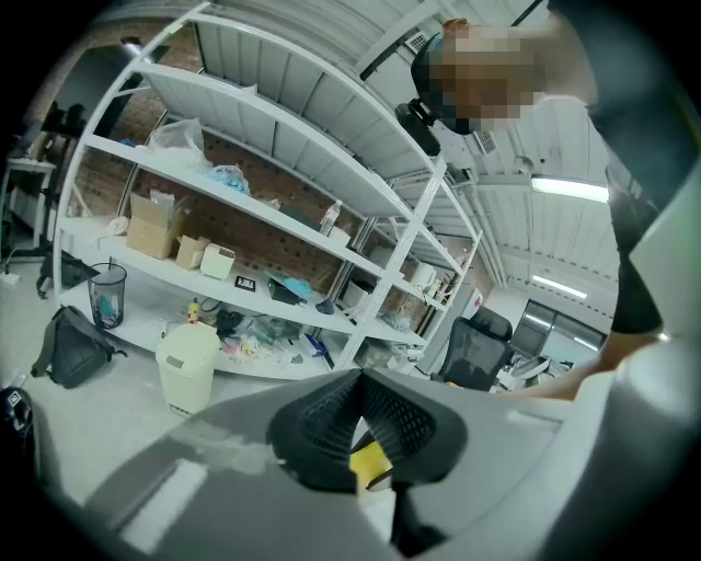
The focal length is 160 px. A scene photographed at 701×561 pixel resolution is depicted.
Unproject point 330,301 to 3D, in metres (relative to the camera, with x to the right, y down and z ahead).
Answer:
(-0.151, 0.119, 1.054)

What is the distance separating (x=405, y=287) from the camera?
114.7 centimetres

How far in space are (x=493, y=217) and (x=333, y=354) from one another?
3.025 m

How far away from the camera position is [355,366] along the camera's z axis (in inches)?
51.19

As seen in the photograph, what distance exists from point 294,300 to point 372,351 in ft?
2.584

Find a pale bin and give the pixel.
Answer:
(187, 368)

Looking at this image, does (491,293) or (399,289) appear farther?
(491,293)

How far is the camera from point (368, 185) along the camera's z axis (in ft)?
2.617

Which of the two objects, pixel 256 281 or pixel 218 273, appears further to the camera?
pixel 256 281

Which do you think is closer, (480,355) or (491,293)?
(480,355)

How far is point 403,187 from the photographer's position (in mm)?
1354

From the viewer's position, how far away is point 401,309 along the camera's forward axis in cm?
194.0

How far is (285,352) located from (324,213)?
3.661 feet

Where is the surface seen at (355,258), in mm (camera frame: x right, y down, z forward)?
(9, -137, 882)

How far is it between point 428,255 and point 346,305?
3.203ft

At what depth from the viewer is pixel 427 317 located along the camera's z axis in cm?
238.5

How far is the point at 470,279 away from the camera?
9.456 ft

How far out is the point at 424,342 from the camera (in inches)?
60.20
